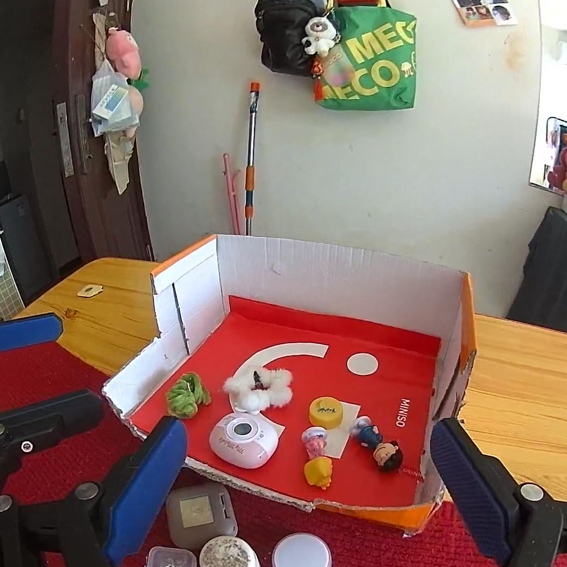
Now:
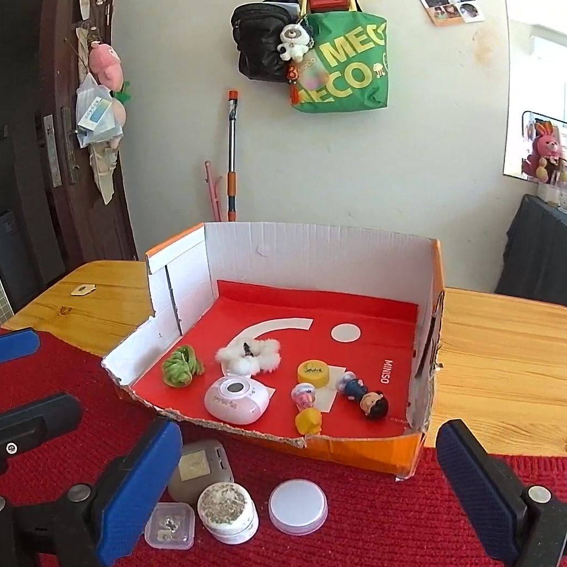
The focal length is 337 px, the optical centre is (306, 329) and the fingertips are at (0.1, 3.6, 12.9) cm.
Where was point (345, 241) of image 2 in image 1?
[367, 265]
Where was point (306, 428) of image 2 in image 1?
[315, 480]
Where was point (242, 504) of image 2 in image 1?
[245, 562]
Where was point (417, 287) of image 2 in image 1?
[442, 320]
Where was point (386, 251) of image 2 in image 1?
[412, 280]
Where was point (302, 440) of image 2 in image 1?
[311, 505]
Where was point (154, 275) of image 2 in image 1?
[161, 295]
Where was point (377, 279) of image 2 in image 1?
[400, 307]
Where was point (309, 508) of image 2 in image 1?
[312, 564]
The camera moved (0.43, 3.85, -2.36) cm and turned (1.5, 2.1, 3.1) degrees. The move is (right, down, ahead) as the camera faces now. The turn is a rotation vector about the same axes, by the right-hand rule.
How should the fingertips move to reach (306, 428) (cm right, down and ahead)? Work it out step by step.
Match in image 1: (315, 480)
Lens distortion: too large to triangulate
Depth ≈ 24.5 cm
Right of the camera ≈ 0.0 cm
Down from the camera ≈ 7.5 cm
From the fingertips = (right, down, depth) - fingertips = (0.0, 7.5, 24.5) - (0.1, 3.6, 12.9) = (-0.1, 3.9, 11.6) cm
Is that point where the fingertips would close? no
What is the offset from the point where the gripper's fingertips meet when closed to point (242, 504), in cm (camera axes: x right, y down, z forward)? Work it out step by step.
Match in image 1: (245, 562)
Lens distortion: too large to triangulate
Depth ≈ 18.1 cm
Right of the camera ≈ -3.9 cm
Down from the camera ≈ 10.6 cm
From the fingertips = (right, down, depth) - fingertips = (-3.9, 10.6, 18.1) - (0.1, 3.6, 12.9) = (-4.0, 7.0, 5.2) cm
Is that point where the fingertips would close? no
